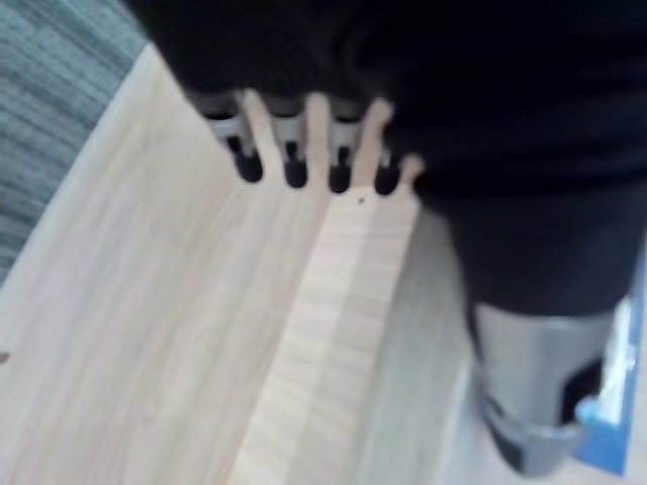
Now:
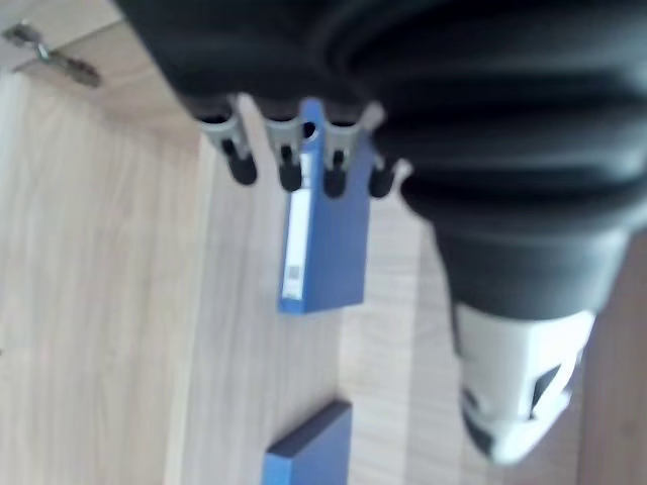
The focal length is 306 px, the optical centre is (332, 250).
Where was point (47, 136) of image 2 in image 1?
[167, 126]
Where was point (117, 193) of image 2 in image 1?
[223, 214]
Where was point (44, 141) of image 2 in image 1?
[163, 131]
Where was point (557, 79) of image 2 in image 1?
on the gripper
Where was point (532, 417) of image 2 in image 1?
on the gripper
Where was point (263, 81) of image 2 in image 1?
on the gripper
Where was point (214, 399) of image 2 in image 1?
out of view
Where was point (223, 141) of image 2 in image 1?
on the gripper
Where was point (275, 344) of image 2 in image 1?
out of view
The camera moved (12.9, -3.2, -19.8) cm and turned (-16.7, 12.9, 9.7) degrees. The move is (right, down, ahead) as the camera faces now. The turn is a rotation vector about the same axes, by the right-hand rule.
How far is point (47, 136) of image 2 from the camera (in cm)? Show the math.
In image 1: (167, 126)
Lens distortion: small
Without the rotation = (167, 126) rotated by (16.7, -12.9, -9.7) degrees = (-21, 15)
Disparity in y = 15 - 136 = -121 px
Pixels from centre = 15 - 250 = -235 px
Depth = (focal length · move down - pixels from centre · move ahead) / disparity = (306 · (-3.2) - (-235) · (-19.8)) / (-121) = (-979.2 - 4653) / (-121) = -5632.2 / (-121) = 46.5 cm
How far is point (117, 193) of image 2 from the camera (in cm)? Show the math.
In image 1: (223, 214)
Lens distortion: small
Without the rotation = (223, 214) rotated by (16.7, -12.9, -9.7) degrees = (110, 137)
Disparity in y = 137 - 193 = -56 px
Pixels from centre = 137 - 250 = -113 px
Depth = (focal length · move down - pixels from centre · move ahead) / disparity = (306 · (-3.2) - (-113) · (-19.8)) / (-56) = (-979.2 - 2237.4) / (-56) = -3216.6 / (-56) = 57.4 cm
